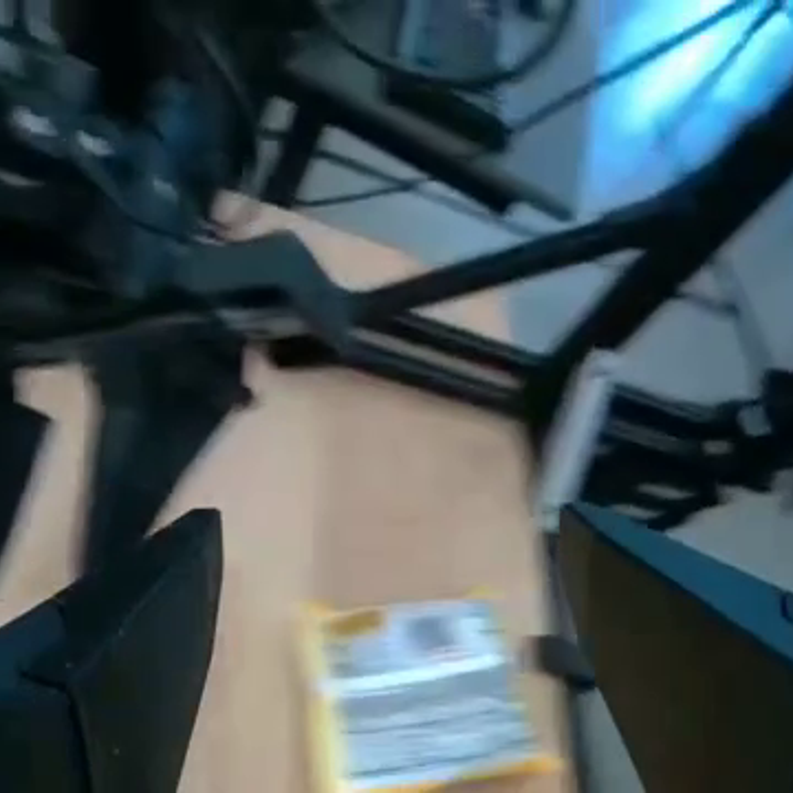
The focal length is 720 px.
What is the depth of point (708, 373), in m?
2.320
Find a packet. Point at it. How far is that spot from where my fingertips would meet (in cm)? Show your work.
Where the fingertips would meet: at (384, 529), depth ≈ 11.0 cm
Packet: at (424, 688), depth ≈ 41.8 cm
Ahead = object depth − fingertip depth = 41.8 − 11.0 = 30.8 cm
Right of the fingertips ≈ 5.2 cm
Down from the fingertips ≈ 14.8 cm
Distance = √(ahead² + right² + down²) = √(30.8² + 5.2² + 14.8²) = 34.6 cm
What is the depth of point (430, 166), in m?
0.778
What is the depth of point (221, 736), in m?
0.400
